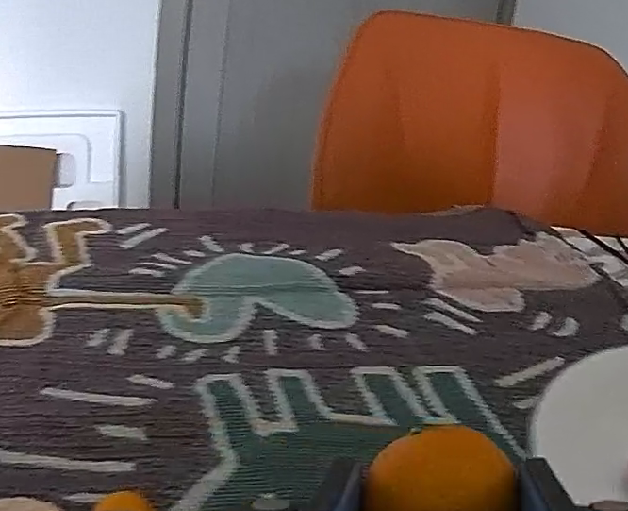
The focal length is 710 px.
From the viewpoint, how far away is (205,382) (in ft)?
1.094

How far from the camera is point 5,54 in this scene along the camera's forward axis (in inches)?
60.47

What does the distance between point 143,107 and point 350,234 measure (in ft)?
4.194

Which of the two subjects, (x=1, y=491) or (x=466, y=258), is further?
(x=466, y=258)

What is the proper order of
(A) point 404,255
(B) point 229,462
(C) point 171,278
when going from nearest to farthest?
(B) point 229,462
(C) point 171,278
(A) point 404,255

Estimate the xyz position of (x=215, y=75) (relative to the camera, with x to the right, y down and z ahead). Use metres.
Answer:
(-0.248, -0.435, 1.663)

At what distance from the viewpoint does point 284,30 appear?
1652 millimetres

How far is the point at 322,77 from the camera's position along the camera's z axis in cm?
172.1

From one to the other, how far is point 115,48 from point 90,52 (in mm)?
63

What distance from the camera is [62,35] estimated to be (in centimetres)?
155.2

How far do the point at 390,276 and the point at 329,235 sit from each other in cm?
8.0

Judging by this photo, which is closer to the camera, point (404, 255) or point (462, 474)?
point (462, 474)

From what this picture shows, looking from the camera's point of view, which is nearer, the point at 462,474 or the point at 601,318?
the point at 462,474

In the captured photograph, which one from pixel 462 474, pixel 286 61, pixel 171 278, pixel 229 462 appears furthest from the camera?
pixel 286 61

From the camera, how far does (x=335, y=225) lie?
1.747ft

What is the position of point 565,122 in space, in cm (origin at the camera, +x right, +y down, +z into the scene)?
(31.3, -17.3, 84.0)

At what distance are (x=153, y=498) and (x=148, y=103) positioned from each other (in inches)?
59.38

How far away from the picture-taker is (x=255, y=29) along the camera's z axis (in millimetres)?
1638

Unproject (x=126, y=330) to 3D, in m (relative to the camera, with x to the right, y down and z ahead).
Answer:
(-0.103, 0.039, 0.374)

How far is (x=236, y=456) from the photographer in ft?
0.944

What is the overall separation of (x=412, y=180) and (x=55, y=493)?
0.606 m

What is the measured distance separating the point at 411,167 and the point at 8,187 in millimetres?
1161

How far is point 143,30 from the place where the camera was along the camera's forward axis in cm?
158.6
